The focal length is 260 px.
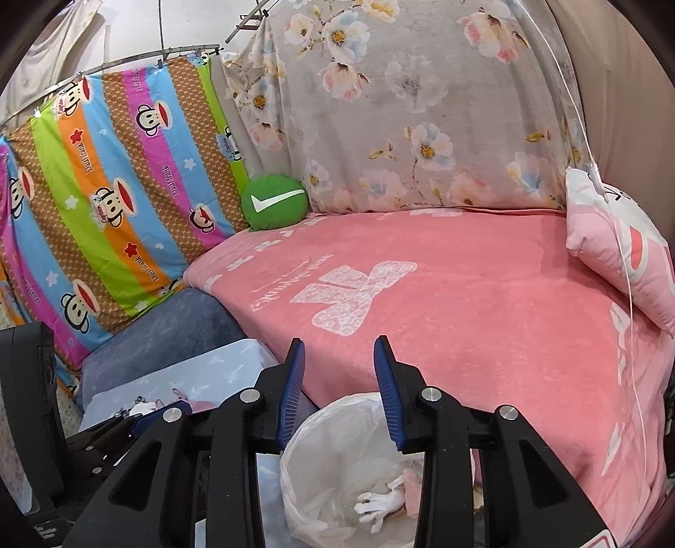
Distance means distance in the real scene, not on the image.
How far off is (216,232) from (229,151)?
0.437 metres

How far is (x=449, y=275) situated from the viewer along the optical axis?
20.71 inches

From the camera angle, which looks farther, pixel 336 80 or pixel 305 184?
pixel 305 184

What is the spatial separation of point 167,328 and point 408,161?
3.476 feet

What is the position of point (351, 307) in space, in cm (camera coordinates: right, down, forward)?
(2.4, 4.7, 53.3)

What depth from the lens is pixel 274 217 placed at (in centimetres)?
126.3

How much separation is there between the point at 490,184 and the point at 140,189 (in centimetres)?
134.0

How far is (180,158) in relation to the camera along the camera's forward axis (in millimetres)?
949

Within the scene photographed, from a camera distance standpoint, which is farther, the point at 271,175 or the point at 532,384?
the point at 271,175

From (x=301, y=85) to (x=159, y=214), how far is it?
829mm

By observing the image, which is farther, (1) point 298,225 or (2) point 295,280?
(1) point 298,225

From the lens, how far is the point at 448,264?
1.847 ft

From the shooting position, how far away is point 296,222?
1.297 meters

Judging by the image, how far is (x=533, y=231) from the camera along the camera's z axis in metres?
0.558

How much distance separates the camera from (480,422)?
6.8 cm

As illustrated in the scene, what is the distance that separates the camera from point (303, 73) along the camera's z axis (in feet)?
2.658

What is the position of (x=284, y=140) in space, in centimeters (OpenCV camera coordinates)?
(-26.8, -69.9, 111.6)
